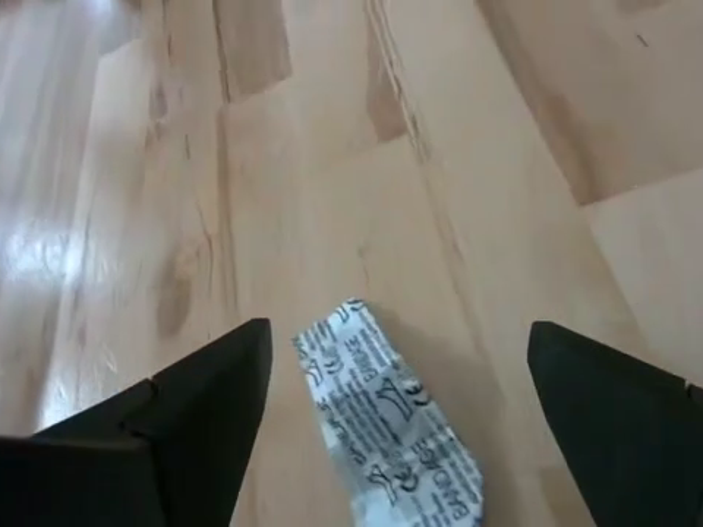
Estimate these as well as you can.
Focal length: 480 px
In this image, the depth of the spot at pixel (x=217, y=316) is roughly 184 mm.
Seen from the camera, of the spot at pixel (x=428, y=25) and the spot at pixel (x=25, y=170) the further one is the spot at pixel (x=25, y=170).
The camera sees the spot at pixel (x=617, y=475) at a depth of 76 mm.
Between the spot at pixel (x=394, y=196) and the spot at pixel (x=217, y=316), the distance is 82 mm.
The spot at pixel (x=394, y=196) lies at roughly 176 mm from the camera.
